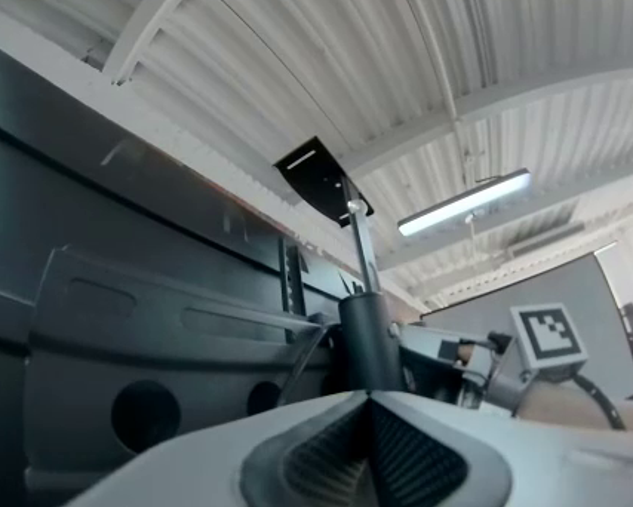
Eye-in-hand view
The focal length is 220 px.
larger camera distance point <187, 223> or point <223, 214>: point <223, 214>
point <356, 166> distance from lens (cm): 146.2
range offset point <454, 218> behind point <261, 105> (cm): 100.0
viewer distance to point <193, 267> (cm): 20.8
